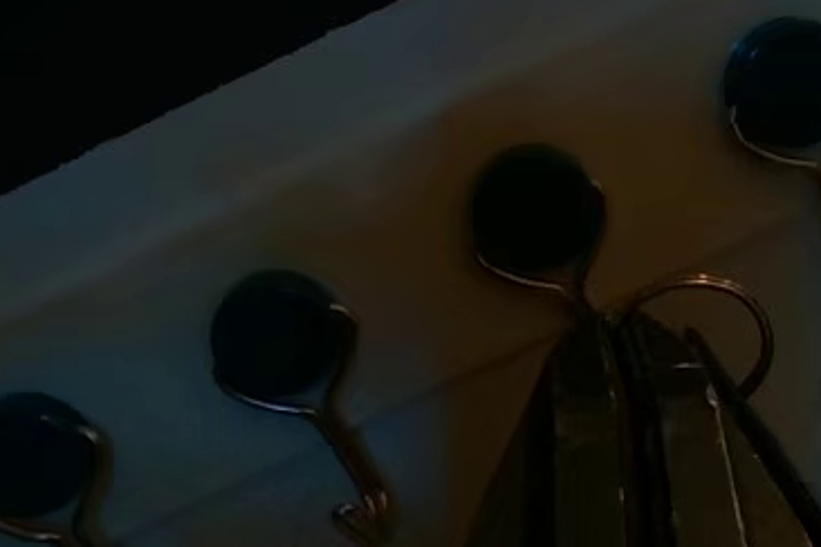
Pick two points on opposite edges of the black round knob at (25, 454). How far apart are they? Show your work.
Physical size ~ 1.8 cm
Opposite edges: (25, 393), (25, 516)
Size in pixels = 516 - 393 = 123 px
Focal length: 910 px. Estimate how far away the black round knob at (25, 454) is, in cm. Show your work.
Distance = focal length * physical size / size in pixels = 910 * 1.8 / 123 = 13.3 cm
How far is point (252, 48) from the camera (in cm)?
12.2
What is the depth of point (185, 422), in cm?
12.6
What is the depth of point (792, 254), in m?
0.117
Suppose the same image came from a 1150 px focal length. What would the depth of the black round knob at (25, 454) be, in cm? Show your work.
Distance = focal length * physical size / size in pixels = 1150 * 1.8 / 123 = 16.8 cm
